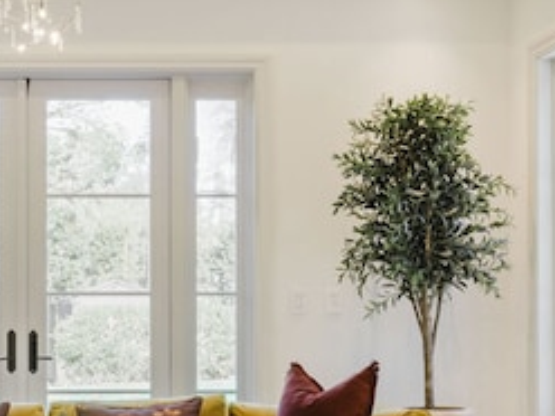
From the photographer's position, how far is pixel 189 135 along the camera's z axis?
257 inches

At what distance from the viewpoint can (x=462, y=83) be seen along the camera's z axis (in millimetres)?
6551

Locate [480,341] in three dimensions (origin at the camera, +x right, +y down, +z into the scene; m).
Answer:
(0.97, 0.65, 6.44)

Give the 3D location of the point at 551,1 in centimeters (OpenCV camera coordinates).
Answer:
(121, -92, 607)

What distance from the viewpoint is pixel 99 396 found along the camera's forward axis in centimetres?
636

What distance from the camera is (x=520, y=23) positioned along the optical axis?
6458 mm

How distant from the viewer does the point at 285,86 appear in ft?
21.1

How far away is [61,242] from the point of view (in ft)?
21.0

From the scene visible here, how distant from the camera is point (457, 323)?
6445 mm

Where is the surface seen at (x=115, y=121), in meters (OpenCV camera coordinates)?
(-0.80, -0.43, 6.49)

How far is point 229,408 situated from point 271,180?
1.38 metres

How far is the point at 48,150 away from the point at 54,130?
107 millimetres

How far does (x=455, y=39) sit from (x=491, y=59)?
20 centimetres

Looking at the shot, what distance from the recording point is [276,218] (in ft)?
20.9

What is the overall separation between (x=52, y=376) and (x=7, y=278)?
53cm

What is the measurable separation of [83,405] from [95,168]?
1589 mm

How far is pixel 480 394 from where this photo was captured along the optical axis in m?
6.43

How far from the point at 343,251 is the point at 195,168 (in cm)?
84
